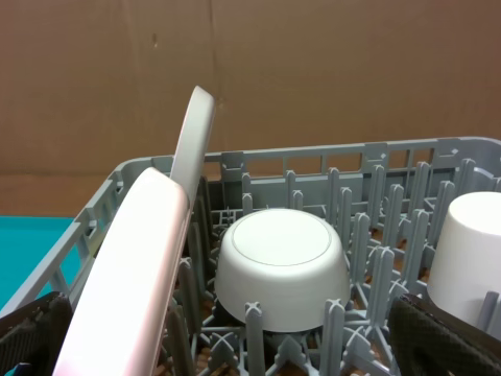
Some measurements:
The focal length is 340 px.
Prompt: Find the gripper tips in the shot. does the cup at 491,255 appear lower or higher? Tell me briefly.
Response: The cup at 491,255 is higher in the shot.

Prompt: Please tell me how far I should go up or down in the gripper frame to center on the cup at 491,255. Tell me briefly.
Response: It's 6.6 centimeters down in the gripper's frame.

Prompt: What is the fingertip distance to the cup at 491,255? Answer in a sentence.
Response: The straight-line distance between the gripper tips and the cup at 491,255 is 22.3 centimeters.

